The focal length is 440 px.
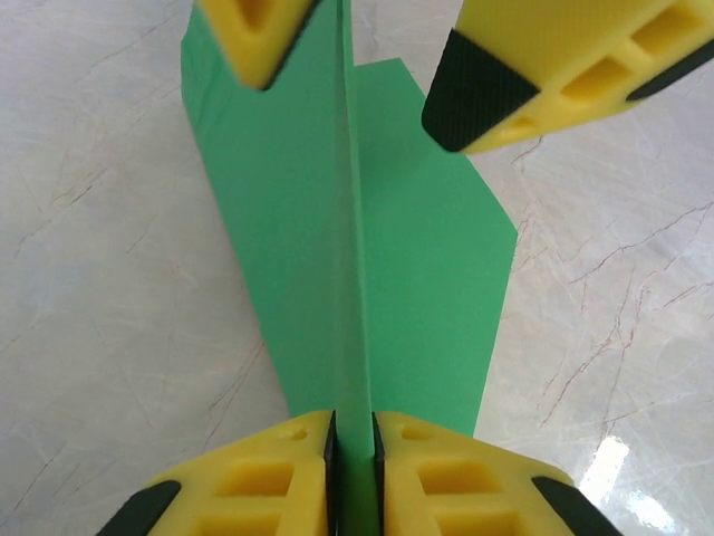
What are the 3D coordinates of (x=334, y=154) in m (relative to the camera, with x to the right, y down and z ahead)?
(-0.006, -0.040, 0.152)

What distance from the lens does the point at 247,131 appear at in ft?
0.522

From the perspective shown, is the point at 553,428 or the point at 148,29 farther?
the point at 148,29

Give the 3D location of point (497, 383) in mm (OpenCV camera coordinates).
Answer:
(44, 35, 132)

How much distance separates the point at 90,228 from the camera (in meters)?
0.140

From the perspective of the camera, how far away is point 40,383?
118 millimetres

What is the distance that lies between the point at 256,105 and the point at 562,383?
0.143 m

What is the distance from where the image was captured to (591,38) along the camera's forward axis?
6.9cm

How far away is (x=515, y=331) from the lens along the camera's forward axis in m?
0.141

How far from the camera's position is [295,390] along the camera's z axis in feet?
0.406

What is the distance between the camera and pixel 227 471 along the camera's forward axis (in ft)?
0.225

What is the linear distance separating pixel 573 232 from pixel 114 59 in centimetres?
19.1

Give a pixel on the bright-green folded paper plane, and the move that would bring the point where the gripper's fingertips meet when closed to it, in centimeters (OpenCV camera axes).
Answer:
(425, 279), offset (2.4, -3.2, 5.0)

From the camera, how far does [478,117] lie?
87 mm

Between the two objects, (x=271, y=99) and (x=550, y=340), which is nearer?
(x=550, y=340)

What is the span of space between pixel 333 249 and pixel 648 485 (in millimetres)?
114

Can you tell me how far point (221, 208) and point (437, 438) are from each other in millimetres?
106

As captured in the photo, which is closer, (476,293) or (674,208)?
(476,293)

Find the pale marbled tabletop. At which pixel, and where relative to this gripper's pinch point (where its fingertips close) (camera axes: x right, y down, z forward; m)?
[100, 279], offset (-0.077, -0.032, 0.040)
